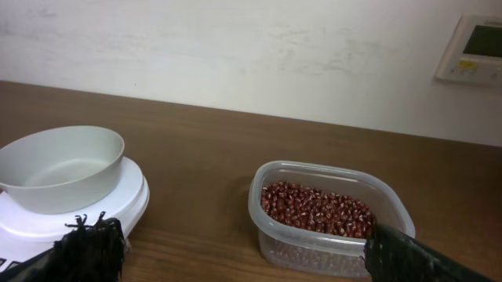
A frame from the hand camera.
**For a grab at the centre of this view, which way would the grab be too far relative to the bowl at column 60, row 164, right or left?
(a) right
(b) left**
(a)

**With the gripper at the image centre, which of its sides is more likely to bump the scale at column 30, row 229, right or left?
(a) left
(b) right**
(a)

